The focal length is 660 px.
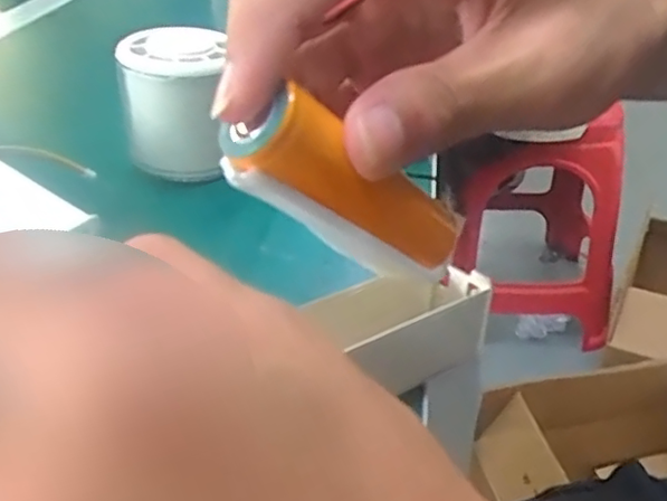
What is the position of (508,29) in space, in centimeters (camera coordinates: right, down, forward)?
(4.4, -5.6, 16.8)

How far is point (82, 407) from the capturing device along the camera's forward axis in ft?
0.315

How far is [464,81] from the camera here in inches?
6.18

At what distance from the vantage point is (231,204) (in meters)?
0.307

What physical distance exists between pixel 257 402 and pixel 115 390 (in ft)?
0.071

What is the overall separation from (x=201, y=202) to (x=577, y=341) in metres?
1.114

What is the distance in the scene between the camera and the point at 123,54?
0.303 meters

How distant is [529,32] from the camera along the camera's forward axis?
0.166 m

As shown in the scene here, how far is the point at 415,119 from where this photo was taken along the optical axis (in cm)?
15.2

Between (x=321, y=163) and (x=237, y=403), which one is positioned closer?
(x=237, y=403)

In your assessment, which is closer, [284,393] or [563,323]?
[284,393]

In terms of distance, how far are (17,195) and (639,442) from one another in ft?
3.104

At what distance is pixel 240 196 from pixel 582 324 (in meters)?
1.091

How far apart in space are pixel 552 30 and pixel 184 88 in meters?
0.177

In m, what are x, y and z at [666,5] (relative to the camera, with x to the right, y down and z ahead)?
(0.101, -0.074, 0.201)

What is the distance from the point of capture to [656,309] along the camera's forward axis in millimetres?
1019

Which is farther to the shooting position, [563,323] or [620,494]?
[563,323]

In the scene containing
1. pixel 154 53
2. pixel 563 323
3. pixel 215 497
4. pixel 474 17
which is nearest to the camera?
pixel 215 497

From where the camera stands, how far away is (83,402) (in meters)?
0.096

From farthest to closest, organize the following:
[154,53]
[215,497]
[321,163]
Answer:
[154,53] > [321,163] > [215,497]

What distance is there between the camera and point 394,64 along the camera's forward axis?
20.3cm

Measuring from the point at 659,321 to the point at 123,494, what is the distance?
3.480 ft

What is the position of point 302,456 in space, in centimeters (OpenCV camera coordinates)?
(-0.5, 3.3, 10.6)
